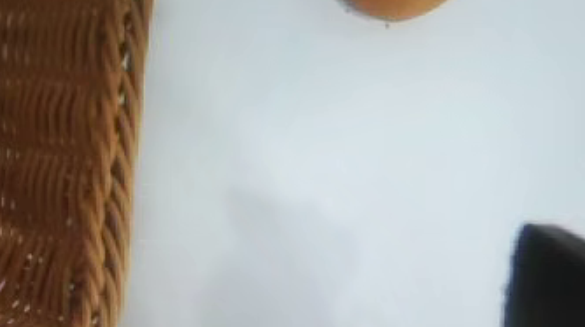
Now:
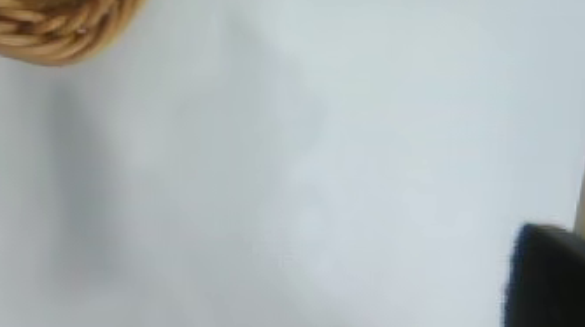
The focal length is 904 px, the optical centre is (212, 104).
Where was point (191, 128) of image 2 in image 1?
[225, 312]
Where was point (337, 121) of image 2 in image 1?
[368, 239]
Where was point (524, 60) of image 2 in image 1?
[543, 94]
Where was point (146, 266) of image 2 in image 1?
out of view
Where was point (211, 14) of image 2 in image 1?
[211, 201]
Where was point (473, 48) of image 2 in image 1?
[486, 108]
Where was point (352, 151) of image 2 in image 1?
[393, 259]
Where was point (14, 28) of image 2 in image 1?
out of view
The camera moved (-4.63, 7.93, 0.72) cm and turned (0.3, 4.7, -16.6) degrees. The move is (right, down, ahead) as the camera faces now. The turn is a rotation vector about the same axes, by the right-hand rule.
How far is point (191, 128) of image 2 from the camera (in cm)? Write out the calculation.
Same point in image 1: (225, 312)
Lens distortion: small
Corrected for the turn = (225, 312) rotated by (-0.3, -4.7, 16.6) degrees = (91, 302)
Disparity in y = 302 - 128 = 174 px
Pixels from centre = 302 - 104 = 198 px
Depth = (focal length * move down - pixels from centre * move ahead) / disparity = (904 * 7.93 - 198 * 0.72) / 174 = (7168.72 - 142.56) / 174 = 7026.16 / 174 = 40.4 cm
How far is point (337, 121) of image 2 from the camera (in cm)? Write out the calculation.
Same point in image 1: (368, 239)
Lens distortion: small
Corrected for the turn = (368, 239) rotated by (-0.3, -4.7, 16.6) degrees = (248, 271)
Disparity in y = 271 - 121 = 150 px
Pixels from centre = 271 - 104 = 167 px
Depth = (focal length * move down - pixels from centre * move ahead) / disparity = (904 * 7.93 - 167 * 0.72) / 150 = (7168.72 - 120.24) / 150 = 7048.48 / 150 = 47.0 cm
